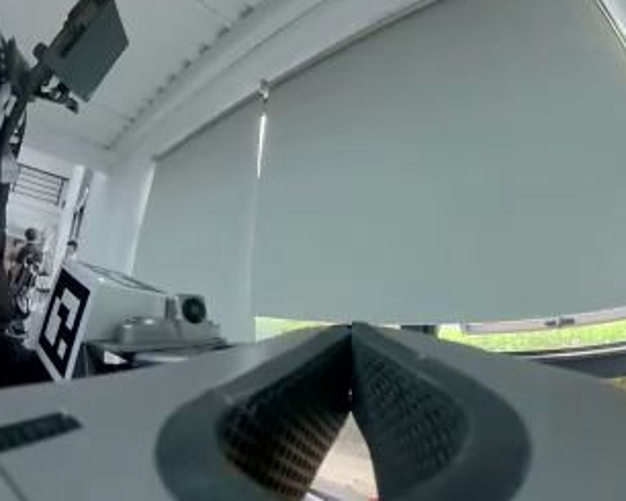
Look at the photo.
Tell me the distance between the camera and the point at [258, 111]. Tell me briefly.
The point at [258, 111] sits 1.79 metres from the camera.

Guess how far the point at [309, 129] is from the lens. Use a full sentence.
The distance between the lens and the point at [309, 129] is 1.47 metres.

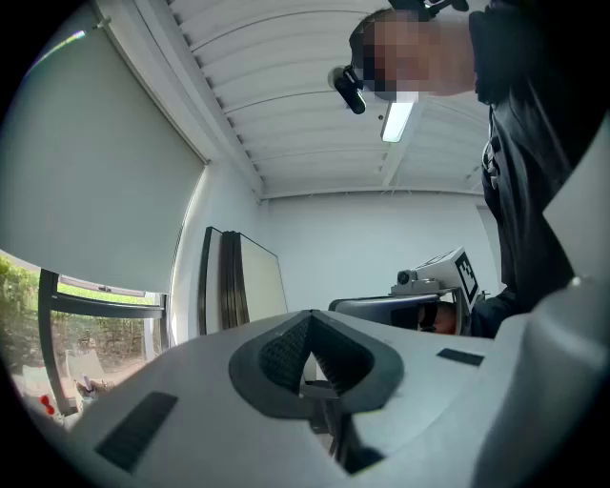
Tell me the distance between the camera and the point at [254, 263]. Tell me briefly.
The point at [254, 263] sits 1.32 metres from the camera.

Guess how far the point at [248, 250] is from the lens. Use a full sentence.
The distance between the lens and the point at [248, 250] is 1.26 metres.

